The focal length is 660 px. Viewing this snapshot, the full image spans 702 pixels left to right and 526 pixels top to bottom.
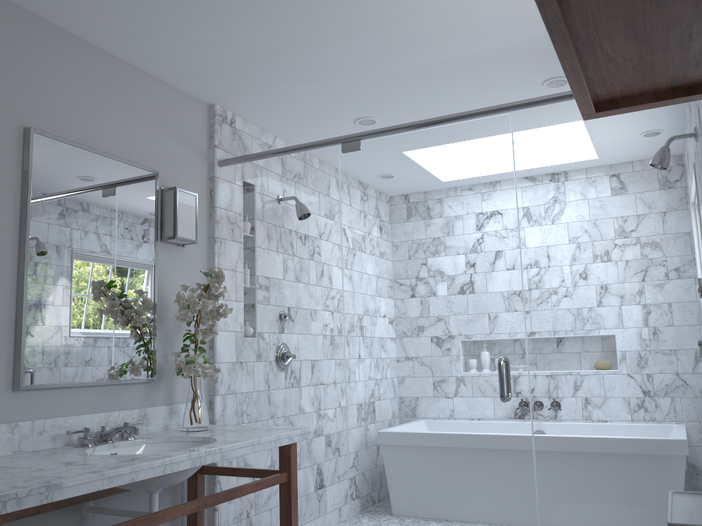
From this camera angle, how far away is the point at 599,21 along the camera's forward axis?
1.12 meters

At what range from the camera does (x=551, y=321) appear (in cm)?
667

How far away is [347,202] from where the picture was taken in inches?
304

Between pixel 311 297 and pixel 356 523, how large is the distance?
2.21 meters

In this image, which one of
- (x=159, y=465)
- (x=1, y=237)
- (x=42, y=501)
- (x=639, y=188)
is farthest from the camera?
(x=639, y=188)

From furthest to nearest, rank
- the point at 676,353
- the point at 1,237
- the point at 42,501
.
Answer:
the point at 676,353, the point at 1,237, the point at 42,501

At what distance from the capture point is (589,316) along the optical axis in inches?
260

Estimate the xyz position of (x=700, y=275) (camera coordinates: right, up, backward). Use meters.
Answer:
(3.37, -0.12, -6.36)

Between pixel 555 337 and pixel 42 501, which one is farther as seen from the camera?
pixel 555 337

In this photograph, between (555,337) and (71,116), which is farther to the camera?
(555,337)

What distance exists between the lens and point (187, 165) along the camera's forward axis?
130 inches

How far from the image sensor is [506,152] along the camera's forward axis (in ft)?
25.5

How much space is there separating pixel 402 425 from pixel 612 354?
2.18 metres

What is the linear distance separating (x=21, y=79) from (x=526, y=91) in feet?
7.93

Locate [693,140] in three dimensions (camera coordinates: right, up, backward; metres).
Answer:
(3.25, 1.16, -6.28)

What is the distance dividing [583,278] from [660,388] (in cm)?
131

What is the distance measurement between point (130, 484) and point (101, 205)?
1150 mm

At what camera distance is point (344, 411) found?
6.26 metres

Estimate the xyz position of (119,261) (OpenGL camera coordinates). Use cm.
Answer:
(-99, 0, -280)

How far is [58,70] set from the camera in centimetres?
263

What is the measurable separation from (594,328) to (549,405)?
92 cm

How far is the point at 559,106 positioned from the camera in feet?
22.5

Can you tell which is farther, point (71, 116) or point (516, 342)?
point (516, 342)
